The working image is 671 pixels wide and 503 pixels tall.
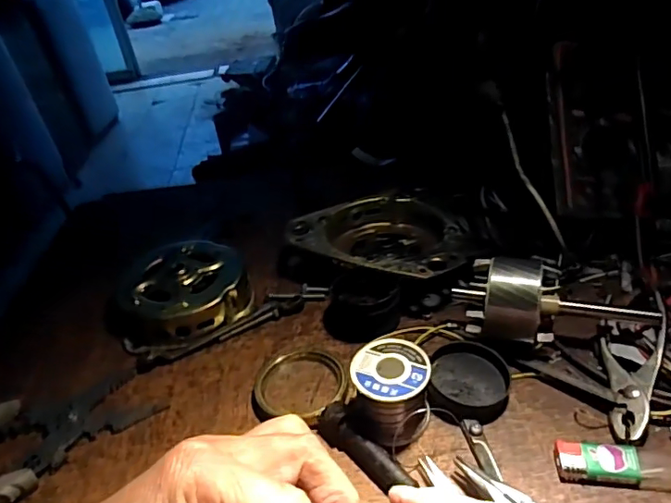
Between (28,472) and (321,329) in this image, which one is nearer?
(28,472)

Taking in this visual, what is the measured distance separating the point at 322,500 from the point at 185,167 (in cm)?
274.1

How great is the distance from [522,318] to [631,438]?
10.2cm

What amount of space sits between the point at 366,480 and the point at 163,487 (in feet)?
0.53

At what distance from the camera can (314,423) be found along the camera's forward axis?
1.233 ft

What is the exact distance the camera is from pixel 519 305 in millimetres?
380

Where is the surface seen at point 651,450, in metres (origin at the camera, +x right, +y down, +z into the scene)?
(0.203, 0.129, 0.335)

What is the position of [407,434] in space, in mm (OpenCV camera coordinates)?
(49, 124, 362)

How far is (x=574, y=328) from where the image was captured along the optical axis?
0.45m

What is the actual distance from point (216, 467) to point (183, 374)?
0.729 ft

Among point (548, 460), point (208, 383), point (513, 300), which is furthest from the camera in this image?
point (208, 383)

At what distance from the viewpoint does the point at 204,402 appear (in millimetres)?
405

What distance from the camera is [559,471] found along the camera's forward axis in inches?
12.92

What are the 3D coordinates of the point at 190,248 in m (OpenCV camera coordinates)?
(-0.138, -0.003, 0.520)

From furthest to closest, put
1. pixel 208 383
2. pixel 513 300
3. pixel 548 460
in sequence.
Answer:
pixel 208 383
pixel 513 300
pixel 548 460

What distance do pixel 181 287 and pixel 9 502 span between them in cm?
19.0

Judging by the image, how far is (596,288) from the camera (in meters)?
0.46

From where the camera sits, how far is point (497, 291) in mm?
385

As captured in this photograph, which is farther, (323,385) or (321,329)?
(321,329)

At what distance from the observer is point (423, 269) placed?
44.2 centimetres

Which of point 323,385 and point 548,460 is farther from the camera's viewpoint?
point 323,385

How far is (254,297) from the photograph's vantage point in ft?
1.65
